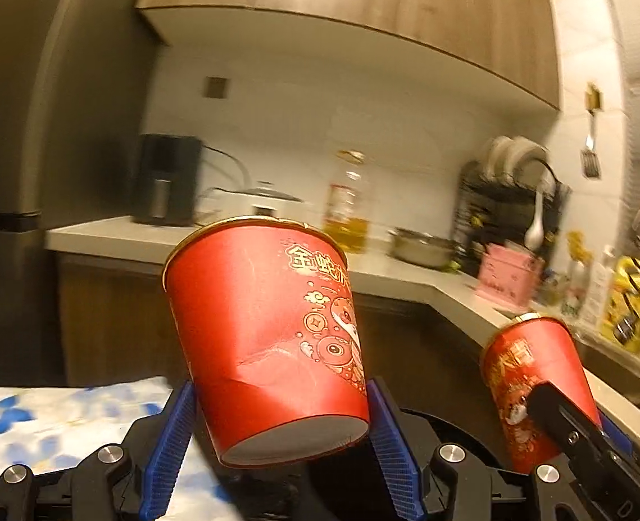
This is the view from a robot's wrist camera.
> which is deeper the point at (175, 187) or the point at (499, 129)
point at (499, 129)
> How far is the point at (522, 108) from where the picture was taken (inches)?
45.8
> How far is the point at (175, 187) from the point at (162, 447) (inches)?
42.3
> how far away is the point at (19, 323) from the point at (378, 423)
(in inches)
35.1
> Distance of the point at (378, 423) from the lens (inches)?
3.8
> Is the point at (162, 447) farther from the camera than the point at (314, 378)? (yes/no)
no
> The point at (19, 323) is how far from the camera (inches)?
23.4
